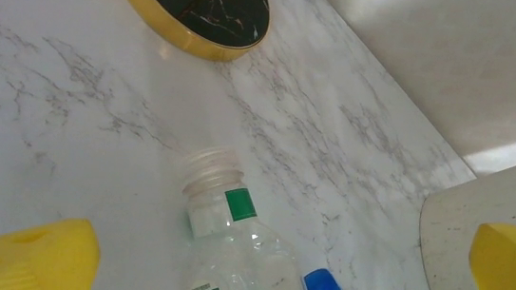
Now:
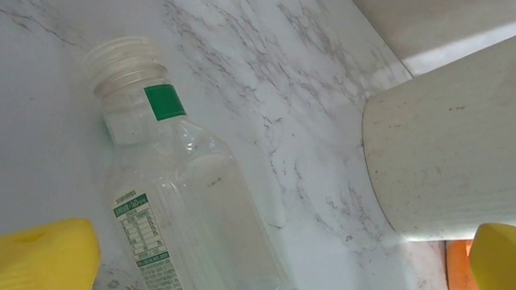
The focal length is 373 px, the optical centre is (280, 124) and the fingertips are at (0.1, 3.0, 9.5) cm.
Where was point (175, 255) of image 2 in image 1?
out of view
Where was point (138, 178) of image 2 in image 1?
[212, 271]
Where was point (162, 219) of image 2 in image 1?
out of view
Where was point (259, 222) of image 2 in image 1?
out of view
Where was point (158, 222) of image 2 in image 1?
out of view
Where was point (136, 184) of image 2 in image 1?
[210, 277]
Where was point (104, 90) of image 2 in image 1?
[191, 191]
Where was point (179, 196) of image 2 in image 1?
out of view
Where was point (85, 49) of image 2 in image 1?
[179, 153]
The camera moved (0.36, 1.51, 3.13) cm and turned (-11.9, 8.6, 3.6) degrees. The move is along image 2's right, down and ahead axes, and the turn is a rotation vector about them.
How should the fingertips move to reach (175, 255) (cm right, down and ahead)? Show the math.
Same point in image 1: out of view, so can't triangulate
Estimated depth ≈ 16.6 cm
Right of the camera = (x - centre x) * depth / focal length = (175 - 280) * 16.6 / 373 = -4.7 cm
Down from the camera = (y - centre y) * depth / focal length = (255 - 124) * 16.6 / 373 = 5.8 cm
From the fingertips = (right, down, depth) - fingertips = (-4.7, 5.8, 16.6) - (0.1, 3.0, 9.5) = (-4.8, 2.8, 7.1) cm
Between the fingers? no
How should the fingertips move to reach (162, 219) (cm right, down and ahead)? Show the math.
Same point in image 1: out of view, so can't triangulate
Estimated depth ≈ 16.8 cm
Right of the camera = (x - centre x) * depth / focal length = (162 - 280) * 16.8 / 373 = -5.3 cm
Down from the camera = (y - centre y) * depth / focal length = (219 - 124) * 16.8 / 373 = 4.3 cm
From the fingertips = (right, down, depth) - fingertips = (-5.3, 4.3, 16.8) - (0.1, 3.0, 9.5) = (-5.4, 1.3, 7.3) cm
Between the fingers? no
